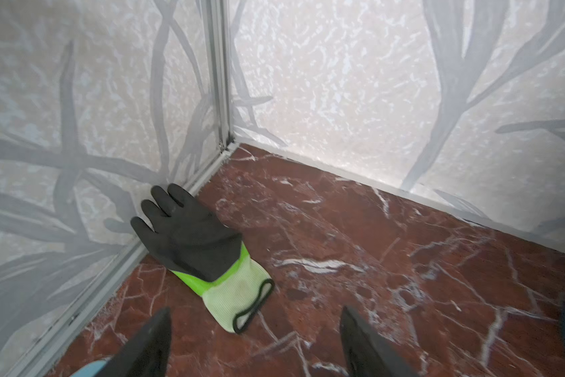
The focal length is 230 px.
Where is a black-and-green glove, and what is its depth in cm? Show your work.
Position in the image: (201, 249)
Edges: (179, 277), (229, 228)
Apparent size = √((229 - 179)² + (277 - 228)²) = 70 px
Actual size ≈ 8.8 cm
Depth = focal length · actual size / apparent size = 230 · 8.8 / 70 = 28.9 cm
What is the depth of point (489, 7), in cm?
25.8
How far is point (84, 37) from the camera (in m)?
0.238
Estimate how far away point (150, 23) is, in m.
0.298
